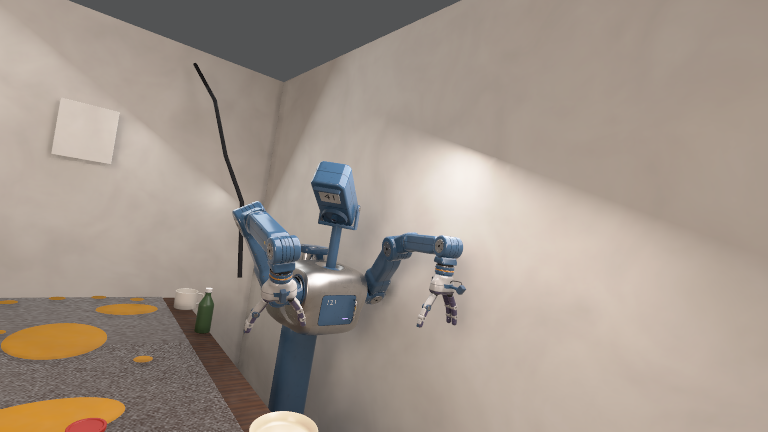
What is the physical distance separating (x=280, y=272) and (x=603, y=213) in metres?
0.90

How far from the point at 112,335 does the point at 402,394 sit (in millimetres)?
1156

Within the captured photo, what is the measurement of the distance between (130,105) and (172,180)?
0.53 m

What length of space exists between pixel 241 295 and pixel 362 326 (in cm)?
153.5

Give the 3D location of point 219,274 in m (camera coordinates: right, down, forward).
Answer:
(-1.254, 0.446, 2.827)

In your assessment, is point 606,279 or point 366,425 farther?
point 366,425

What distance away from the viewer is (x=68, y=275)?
227.4 centimetres

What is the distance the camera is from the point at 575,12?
1181mm

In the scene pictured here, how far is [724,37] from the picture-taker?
887 millimetres

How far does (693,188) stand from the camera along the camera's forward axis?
0.90m

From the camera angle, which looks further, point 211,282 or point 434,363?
point 211,282

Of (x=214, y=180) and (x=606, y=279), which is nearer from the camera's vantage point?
(x=606, y=279)

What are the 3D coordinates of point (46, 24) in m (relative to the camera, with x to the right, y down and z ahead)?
(-1.923, -1.091, 2.114)

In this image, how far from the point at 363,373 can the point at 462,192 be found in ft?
3.22

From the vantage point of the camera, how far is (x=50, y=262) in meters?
2.22

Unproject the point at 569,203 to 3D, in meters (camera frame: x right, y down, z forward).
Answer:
(0.559, -0.038, 1.118)

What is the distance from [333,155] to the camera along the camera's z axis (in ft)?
7.35

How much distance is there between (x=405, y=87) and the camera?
5.883 ft

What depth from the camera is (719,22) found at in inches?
35.35

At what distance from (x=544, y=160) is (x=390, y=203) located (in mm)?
759

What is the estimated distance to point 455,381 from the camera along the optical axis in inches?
53.17

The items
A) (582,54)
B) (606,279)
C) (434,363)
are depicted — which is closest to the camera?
(606,279)

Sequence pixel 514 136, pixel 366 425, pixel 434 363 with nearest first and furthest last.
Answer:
pixel 514 136
pixel 434 363
pixel 366 425
